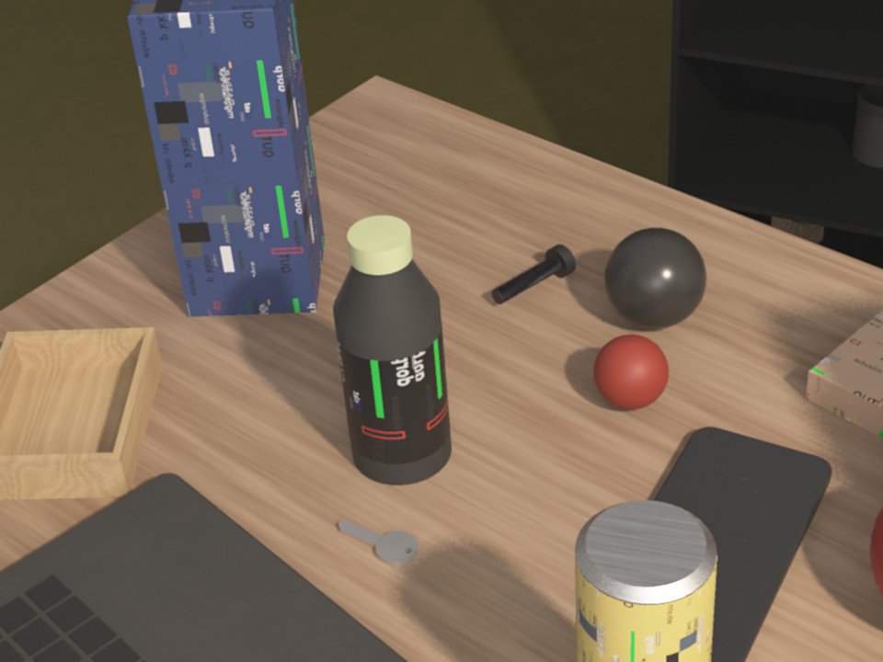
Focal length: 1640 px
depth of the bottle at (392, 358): 78.6 centimetres
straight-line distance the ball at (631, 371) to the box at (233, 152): 24.5 centimetres
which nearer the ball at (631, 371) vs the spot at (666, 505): the spot at (666, 505)
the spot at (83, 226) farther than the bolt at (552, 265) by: 149.9 centimetres
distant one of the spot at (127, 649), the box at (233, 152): the box at (233, 152)
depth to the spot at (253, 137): 88.1 centimetres
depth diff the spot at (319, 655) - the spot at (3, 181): -182.8 centimetres
